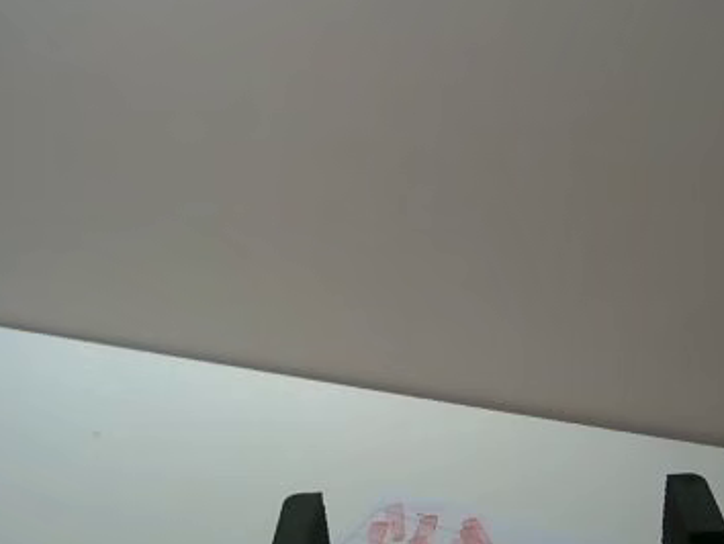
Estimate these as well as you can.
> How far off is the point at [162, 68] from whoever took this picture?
28.4 inches.
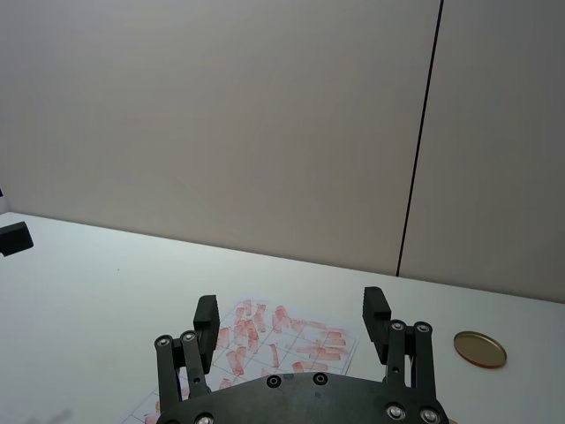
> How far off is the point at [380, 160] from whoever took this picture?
22.9 inches.
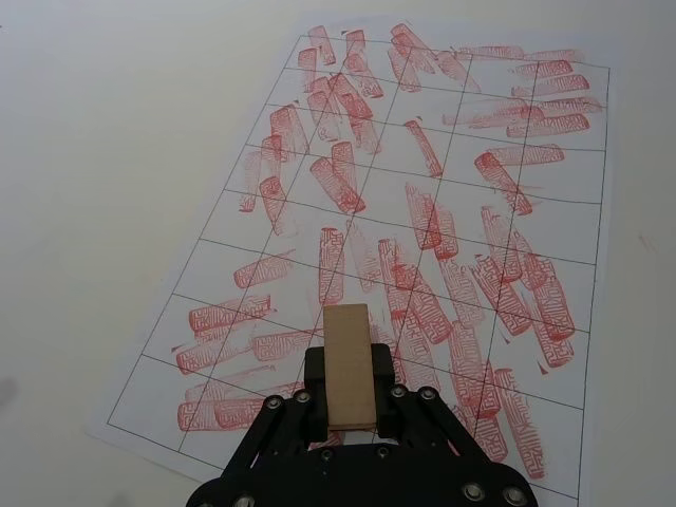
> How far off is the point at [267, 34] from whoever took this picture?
11.2 inches.
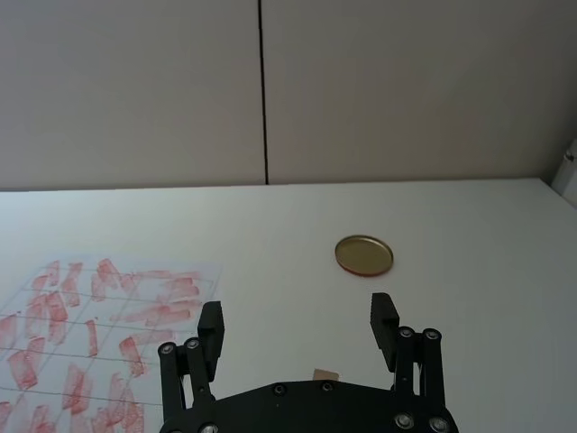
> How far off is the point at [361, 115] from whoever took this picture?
18.5 inches.
